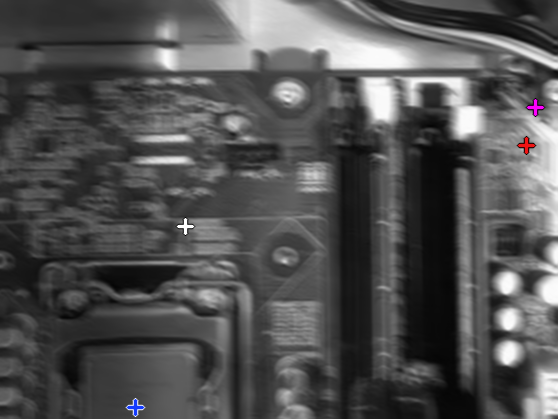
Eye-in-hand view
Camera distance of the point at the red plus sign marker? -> approximately 18.9 centimetres
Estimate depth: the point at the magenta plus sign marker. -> approximately 17.6 centimetres
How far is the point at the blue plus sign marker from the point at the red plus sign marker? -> approximately 12.4 centimetres
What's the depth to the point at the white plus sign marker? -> approximately 19.6 centimetres
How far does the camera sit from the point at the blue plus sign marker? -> approximately 19.5 centimetres
